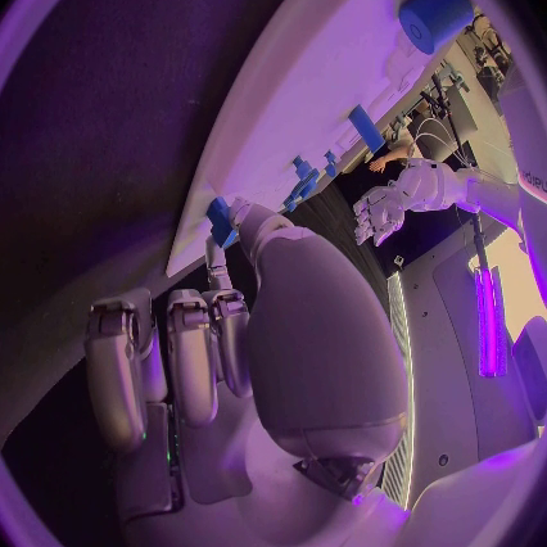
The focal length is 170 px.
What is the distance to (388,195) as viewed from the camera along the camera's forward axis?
371 mm

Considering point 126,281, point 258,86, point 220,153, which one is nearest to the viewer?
point 258,86

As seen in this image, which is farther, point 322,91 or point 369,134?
point 369,134

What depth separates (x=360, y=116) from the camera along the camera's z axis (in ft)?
0.388

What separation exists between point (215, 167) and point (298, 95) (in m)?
0.050

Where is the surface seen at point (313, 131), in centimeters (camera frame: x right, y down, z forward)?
(3.2, -8.6, 11.3)

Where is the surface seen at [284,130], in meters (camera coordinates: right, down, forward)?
(0.007, -0.064, 0.084)

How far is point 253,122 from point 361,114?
119mm

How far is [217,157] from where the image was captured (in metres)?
0.077

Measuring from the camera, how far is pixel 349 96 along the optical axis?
95 mm

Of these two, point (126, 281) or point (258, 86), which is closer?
point (258, 86)

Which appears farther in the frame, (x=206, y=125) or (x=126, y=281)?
(x=126, y=281)

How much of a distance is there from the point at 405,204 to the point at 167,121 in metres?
0.489

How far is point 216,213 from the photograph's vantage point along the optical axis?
0.122 metres

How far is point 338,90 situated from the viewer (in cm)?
7.8

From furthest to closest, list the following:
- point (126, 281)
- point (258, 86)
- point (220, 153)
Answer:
point (126, 281) > point (220, 153) > point (258, 86)

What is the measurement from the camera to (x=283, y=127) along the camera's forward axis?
0.263 ft

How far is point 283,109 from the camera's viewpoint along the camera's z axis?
66 millimetres

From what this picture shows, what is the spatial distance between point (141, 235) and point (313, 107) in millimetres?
120

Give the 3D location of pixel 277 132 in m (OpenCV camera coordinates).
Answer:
(0.003, -0.060, 0.081)

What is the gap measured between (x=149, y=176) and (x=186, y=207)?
0.129ft

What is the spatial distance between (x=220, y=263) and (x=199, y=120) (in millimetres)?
94

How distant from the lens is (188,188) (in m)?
0.093
